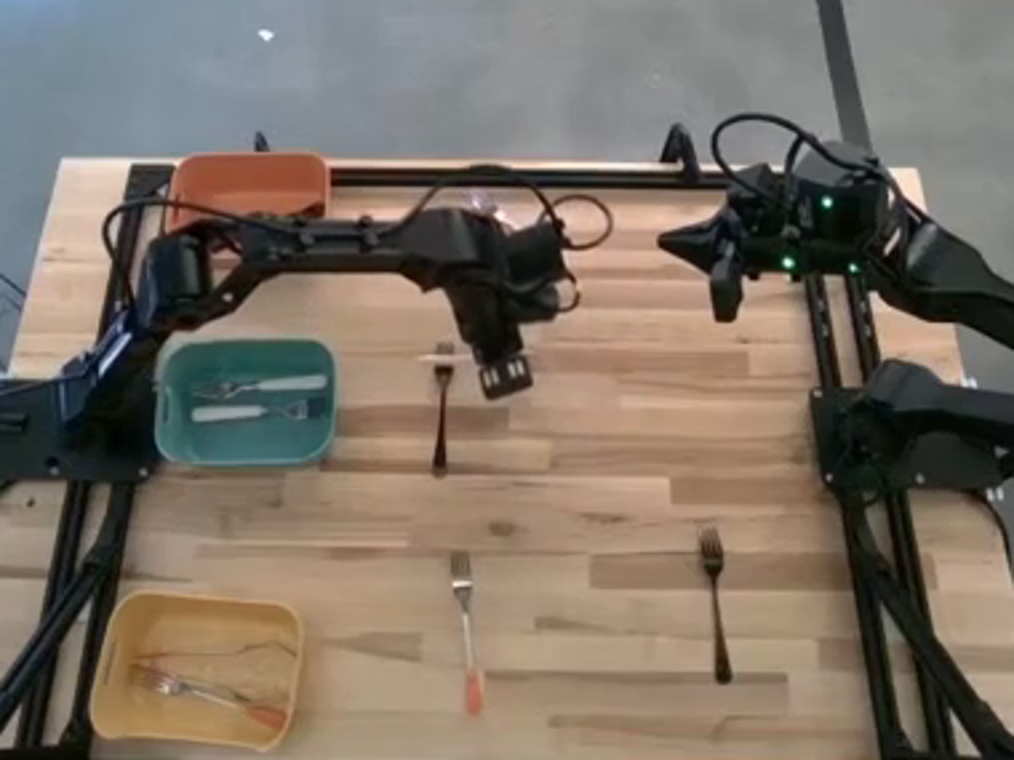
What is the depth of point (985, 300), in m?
0.72
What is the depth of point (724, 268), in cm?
79.2
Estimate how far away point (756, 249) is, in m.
0.82
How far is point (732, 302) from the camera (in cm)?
79.5
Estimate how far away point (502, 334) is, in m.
0.96
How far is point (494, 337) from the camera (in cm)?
95.8
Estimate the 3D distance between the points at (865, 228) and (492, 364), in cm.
39.6
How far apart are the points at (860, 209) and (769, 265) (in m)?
0.11
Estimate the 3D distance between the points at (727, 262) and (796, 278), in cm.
8.6
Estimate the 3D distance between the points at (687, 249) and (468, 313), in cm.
23.8
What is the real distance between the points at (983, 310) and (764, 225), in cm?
19.2
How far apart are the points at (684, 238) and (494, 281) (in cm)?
20.2
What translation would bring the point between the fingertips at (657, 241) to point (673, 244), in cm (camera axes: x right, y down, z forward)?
1.3, 0.4, -1.8
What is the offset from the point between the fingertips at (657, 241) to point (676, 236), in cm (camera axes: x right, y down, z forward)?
1.5, -0.4, -1.8
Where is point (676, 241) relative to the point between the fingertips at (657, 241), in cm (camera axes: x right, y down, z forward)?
1.4, 0.2, -2.4
